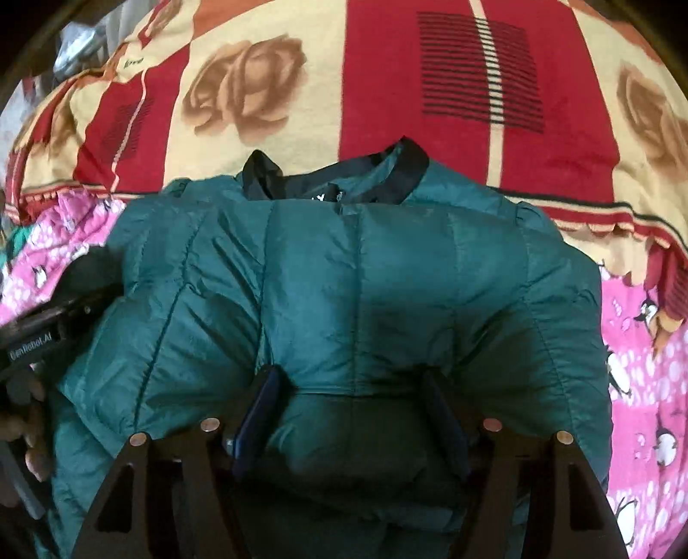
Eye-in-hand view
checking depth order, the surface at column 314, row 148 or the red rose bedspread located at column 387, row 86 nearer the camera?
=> The red rose bedspread located at column 387, row 86.
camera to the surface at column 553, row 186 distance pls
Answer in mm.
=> 164 millimetres.
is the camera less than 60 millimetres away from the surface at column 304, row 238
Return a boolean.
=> False
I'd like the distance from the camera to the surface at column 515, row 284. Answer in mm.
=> 122 millimetres.
